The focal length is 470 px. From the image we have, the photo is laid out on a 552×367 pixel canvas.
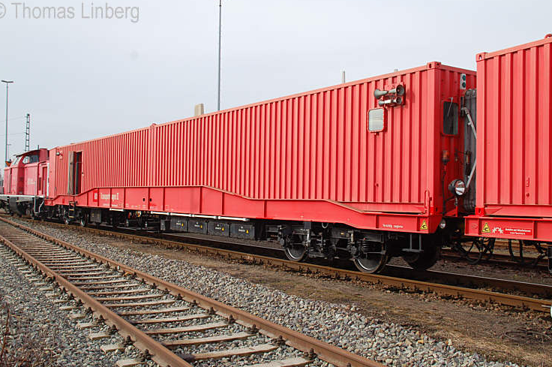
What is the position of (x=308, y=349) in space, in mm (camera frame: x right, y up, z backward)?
(314, -1595, -4501)

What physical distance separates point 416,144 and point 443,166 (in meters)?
0.56

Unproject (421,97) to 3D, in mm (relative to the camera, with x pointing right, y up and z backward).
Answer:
(2396, 1423, -7750)

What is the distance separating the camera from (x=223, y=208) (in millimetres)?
12169

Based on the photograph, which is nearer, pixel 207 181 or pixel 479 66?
pixel 479 66

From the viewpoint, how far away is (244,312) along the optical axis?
18.1ft

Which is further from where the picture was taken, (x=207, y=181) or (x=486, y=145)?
(x=207, y=181)

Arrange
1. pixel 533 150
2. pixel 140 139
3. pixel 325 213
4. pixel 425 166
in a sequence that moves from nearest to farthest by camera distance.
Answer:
pixel 533 150 → pixel 425 166 → pixel 325 213 → pixel 140 139

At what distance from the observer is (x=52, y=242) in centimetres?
1421

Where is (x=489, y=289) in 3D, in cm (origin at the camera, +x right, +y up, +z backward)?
(358, -177, -784)

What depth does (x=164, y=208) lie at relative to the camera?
14630mm

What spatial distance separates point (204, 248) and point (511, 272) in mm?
7330

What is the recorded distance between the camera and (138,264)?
33.3ft

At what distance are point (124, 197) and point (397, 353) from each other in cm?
1417

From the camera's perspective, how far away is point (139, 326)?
550 centimetres

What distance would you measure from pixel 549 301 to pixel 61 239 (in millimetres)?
13895

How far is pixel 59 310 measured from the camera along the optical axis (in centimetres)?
618

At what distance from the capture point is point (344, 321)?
5.61 meters

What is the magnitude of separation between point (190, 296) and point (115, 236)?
36.1 ft

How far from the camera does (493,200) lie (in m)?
6.70

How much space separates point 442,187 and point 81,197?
55.9ft

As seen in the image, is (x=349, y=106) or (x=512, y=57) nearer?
(x=512, y=57)

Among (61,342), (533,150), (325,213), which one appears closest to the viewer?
(61,342)
